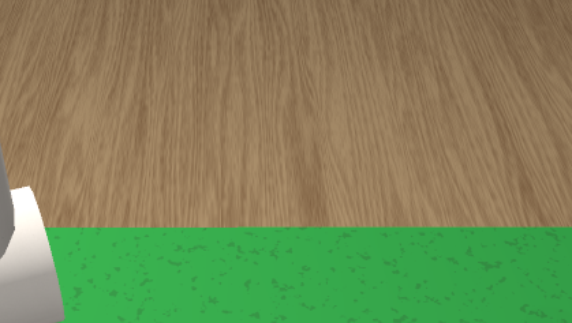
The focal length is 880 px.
Question: How far is the spot at pixel (10, 38) from where the picture was taken in m? Round it.
Answer: 2.5 metres

Question: From the camera's point of view, is the spot at pixel (553, 250) or the spot at pixel (473, 79) farther away?
Answer: the spot at pixel (473, 79)

Question: how far away is the spot at pixel (288, 47) from the camera in this shot
In m, please. Round it.
Answer: 2.5 metres

